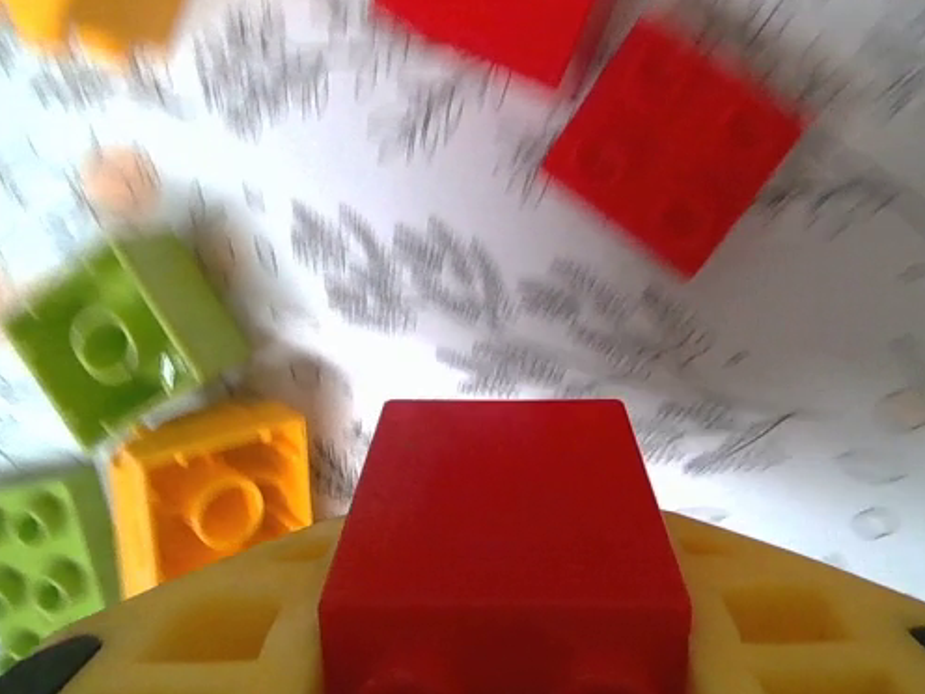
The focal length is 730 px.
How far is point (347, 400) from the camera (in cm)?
15.4
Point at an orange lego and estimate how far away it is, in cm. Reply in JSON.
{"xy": [211, 485], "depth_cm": 13.3}
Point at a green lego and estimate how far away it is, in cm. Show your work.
Position in the image: (133, 329)
Edges: (44, 386), (205, 282)
Size in the image = √((205 - 44)² + (386 - 282)²) = 192 px
True size ≈ 3.6 cm
Distance from the camera = focal length × true size / size in the image = 730 × 3.6 / 192 = 13.7 cm
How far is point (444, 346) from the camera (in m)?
0.149
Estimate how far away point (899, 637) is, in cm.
6.1
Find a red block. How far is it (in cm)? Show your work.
Position in the image: (506, 584)
Edges: (334, 560), (674, 560)
Size in the image = 674 - 334 = 340 px
True size ≈ 3.1 cm
Distance from the camera = focal length × true size / size in the image = 730 × 3.1 / 340 = 6.7 cm
